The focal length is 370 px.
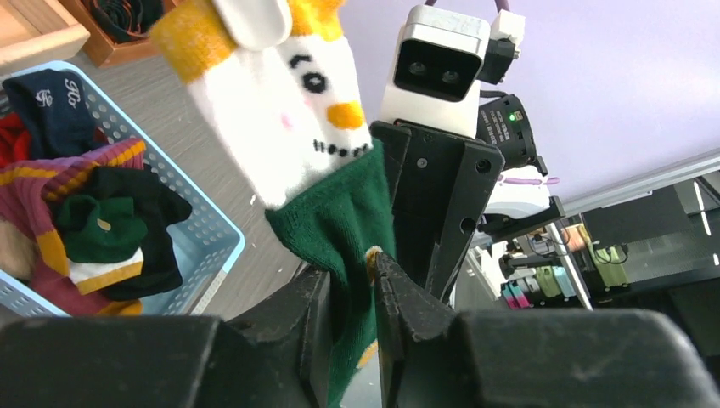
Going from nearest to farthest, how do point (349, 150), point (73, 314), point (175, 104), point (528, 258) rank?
point (349, 150)
point (73, 314)
point (175, 104)
point (528, 258)

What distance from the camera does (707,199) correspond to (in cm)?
254.9

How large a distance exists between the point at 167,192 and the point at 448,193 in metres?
0.39

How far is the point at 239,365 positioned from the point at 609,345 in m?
0.04

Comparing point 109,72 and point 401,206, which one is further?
point 109,72

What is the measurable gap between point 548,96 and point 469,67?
2.182 feet

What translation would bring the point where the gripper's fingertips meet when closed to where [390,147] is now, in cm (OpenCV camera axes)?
(1.9, -4.8, 4.2)

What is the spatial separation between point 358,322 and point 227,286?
481mm

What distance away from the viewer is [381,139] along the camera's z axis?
191 mm

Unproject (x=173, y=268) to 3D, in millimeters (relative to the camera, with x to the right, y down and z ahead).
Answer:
(-232, 77, 454)

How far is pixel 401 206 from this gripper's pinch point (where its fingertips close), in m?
0.07

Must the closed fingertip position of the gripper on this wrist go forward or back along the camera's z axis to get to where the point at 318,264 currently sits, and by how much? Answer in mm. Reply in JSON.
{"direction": "back", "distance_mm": 34}

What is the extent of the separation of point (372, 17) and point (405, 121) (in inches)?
24.67

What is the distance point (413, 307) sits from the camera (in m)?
0.08

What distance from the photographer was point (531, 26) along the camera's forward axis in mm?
676

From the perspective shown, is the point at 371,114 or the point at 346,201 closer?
the point at 346,201

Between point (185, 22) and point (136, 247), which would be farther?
point (136, 247)

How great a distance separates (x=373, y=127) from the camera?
0.19 metres

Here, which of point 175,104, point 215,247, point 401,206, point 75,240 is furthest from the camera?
point 175,104

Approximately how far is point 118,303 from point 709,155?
1.06 m

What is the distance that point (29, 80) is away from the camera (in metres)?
0.33

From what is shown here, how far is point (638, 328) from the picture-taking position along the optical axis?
0.03 metres

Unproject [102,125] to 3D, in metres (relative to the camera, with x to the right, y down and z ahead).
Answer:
(-0.312, -0.098, 0.440)

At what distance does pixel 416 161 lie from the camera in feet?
0.66

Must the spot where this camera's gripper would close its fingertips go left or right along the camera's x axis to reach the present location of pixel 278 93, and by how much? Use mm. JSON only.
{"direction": "left", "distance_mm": 20}

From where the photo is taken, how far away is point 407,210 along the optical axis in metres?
0.21

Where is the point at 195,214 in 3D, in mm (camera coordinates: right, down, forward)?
(-224, 11, 500)
